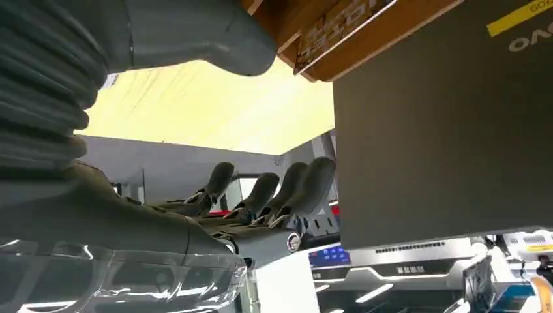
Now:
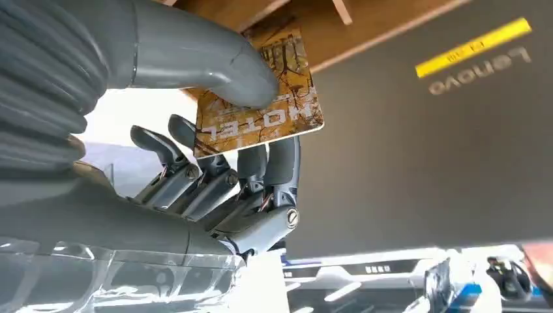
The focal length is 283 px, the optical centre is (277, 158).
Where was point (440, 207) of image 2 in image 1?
[538, 180]
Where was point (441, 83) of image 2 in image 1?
[525, 39]
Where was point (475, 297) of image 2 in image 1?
[520, 299]
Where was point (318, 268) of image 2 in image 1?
[347, 269]
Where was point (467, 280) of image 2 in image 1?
[511, 280]
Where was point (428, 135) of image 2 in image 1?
[511, 99]
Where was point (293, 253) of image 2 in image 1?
[349, 243]
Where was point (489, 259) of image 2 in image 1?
[540, 257]
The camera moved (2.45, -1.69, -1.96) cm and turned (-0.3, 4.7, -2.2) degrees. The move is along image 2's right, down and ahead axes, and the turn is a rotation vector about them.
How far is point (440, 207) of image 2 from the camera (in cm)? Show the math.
In image 1: (538, 180)
Lens distortion: small
Corrected for the turn = (538, 180) rotated by (0.3, -4.7, 2.2) degrees = (497, 186)
Disparity in x = 497 - 440 = 57 px
Pixels from centre = 497 - 277 = 220 px
Depth = (focal length × move right - pixels from centre × move ahead) / disparity = (283 × 2.45 - 220 × (-1.96)) / 57 = (693.35 - (-431.2)) / 57 = 1124.55 / 57 = 19.7 cm
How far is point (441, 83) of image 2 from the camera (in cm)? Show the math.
In image 1: (525, 39)
Lens distortion: small
Corrected for the turn = (525, 39) rotated by (0.3, -4.7, 2.2) degrees = (491, 54)
Disparity in x = 491 - 441 = 50 px
Pixels from centre = 491 - 277 = 214 px
Depth = (focal length × move right - pixels from centre × move ahead) / disparity = (283 × 2.45 - 214 × (-1.96)) / 50 = (693.35 - (-419.44)) / 50 = 1112.79 / 50 = 22.3 cm
